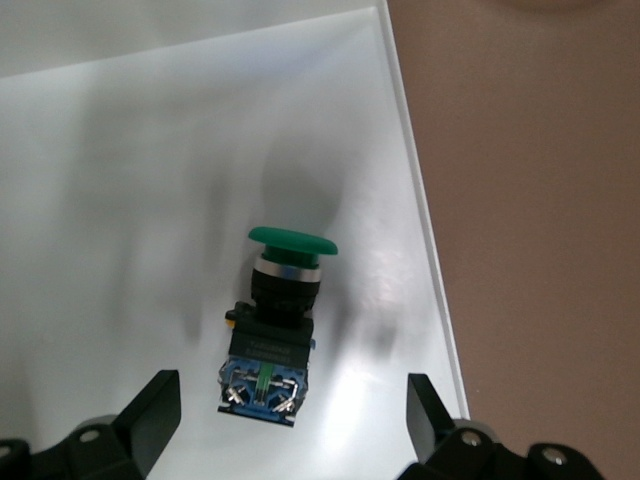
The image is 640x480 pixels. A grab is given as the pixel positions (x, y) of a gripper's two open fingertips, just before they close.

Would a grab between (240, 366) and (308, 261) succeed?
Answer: No

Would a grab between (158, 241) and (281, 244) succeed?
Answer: No

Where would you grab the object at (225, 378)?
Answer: [[213, 301], [336, 327]]

